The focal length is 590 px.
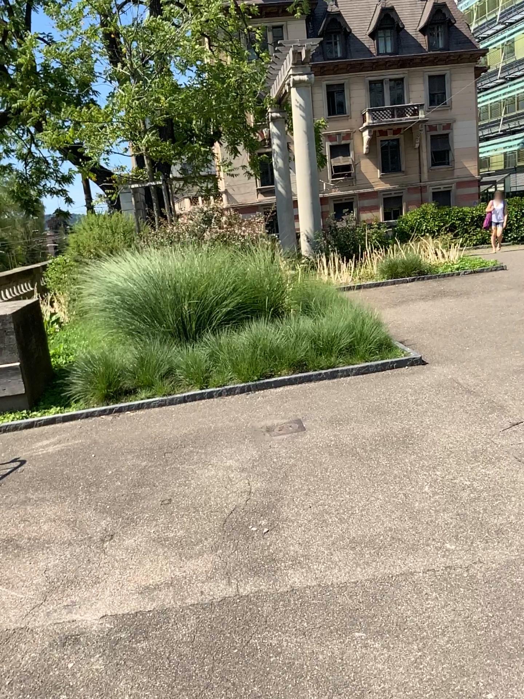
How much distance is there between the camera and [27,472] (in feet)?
13.2

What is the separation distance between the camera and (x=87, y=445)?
441cm

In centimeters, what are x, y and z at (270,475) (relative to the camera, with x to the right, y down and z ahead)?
(6, 79, 349)

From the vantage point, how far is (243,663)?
203 cm

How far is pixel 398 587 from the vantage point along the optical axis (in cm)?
231

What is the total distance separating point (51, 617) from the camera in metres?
2.45

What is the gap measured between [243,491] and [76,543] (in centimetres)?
92

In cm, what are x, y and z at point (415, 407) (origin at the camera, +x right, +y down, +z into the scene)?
(113, 48, 428)

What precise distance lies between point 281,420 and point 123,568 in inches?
75.9

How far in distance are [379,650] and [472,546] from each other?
72 centimetres

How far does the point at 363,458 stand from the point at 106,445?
6.44 ft

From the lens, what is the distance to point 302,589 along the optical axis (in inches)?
93.9

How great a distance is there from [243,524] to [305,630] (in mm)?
868

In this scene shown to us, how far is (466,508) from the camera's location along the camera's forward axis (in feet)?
9.16

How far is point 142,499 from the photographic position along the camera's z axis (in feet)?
11.1

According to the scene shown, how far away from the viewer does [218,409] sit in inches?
195

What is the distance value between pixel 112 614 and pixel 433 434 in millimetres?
2238

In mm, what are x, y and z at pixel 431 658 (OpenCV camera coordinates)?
(563, 1044, 1935)
